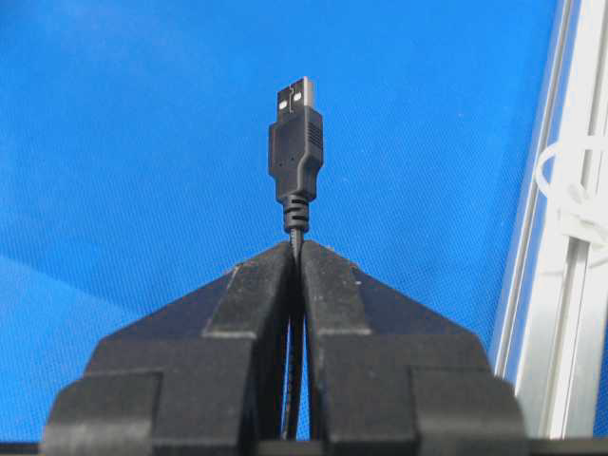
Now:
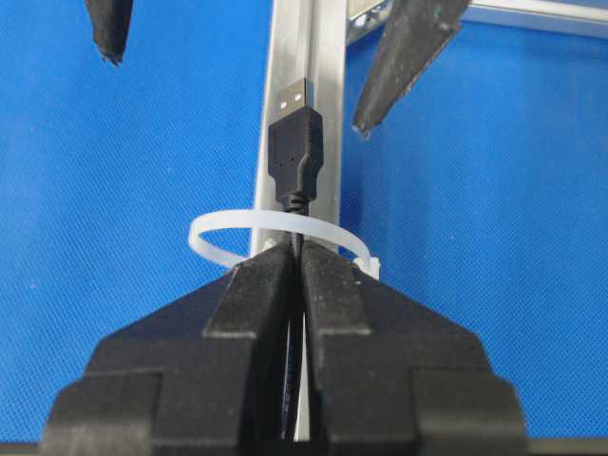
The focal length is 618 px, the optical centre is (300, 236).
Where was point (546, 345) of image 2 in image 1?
out of view
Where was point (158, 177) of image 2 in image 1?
[451, 107]
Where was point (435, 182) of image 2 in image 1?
out of view
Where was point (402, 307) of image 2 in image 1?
on the gripper
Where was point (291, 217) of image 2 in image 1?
moved
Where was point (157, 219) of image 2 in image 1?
[447, 142]
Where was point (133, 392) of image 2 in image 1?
on the gripper
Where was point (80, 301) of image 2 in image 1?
[379, 191]
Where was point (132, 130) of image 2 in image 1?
[433, 64]
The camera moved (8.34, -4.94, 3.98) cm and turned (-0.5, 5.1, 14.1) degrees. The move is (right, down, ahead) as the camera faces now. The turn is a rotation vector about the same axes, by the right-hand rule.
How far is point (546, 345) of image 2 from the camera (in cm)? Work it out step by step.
Same point in image 1: out of view, so can't triangulate
Depth: about 23.0 cm
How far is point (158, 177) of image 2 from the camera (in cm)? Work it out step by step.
Same point in image 1: (451, 107)
Lens distortion: small
With the camera's turn undone = (451, 107) rotated by (0.5, -5.1, -14.1) degrees = (359, 78)
Disparity in x = 359 - 158 = 201 px
Pixels from centre = 359 - 300 = 59 px
Depth = (focal length * move right - pixels from centre * move ahead) / disparity = (618 * 8.34 - 59 * 3.98) / 201 = (5154.12 - 234.82) / 201 = 4919.3 / 201 = 24.5 cm
